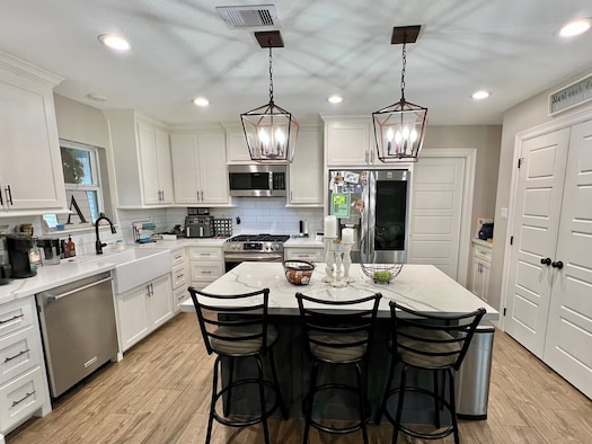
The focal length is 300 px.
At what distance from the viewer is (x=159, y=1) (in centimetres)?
164

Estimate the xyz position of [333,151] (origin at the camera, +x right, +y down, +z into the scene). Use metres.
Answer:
(0.48, -0.87, 3.81)

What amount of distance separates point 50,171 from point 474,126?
15.3ft

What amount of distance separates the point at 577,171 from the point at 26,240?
416cm

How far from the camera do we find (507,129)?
3.25 metres

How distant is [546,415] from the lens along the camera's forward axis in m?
1.89

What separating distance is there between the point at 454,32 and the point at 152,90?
2.53 m

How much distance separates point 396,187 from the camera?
3610mm

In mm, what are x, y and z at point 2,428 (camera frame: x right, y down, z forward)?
(-1740, 1243, 1865)

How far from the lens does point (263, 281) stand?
2132 millimetres

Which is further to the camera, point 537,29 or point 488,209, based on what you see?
point 488,209

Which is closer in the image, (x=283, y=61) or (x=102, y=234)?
(x=283, y=61)

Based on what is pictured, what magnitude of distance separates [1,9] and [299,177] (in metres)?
2.88

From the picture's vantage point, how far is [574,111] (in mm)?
2326

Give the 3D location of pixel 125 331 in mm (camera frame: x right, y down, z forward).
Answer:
(-1570, 1034, 2876)

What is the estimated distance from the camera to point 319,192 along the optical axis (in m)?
4.12

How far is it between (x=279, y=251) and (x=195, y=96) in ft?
6.34

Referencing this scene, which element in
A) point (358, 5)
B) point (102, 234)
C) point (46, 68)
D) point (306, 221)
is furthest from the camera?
point (306, 221)

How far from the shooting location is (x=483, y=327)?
5.76ft

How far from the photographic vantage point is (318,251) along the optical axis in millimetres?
3813

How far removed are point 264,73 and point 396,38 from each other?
1.08 meters

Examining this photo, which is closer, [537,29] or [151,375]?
[537,29]

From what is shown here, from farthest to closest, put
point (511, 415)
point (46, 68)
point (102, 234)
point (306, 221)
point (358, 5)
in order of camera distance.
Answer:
point (306, 221) → point (102, 234) → point (46, 68) → point (511, 415) → point (358, 5)
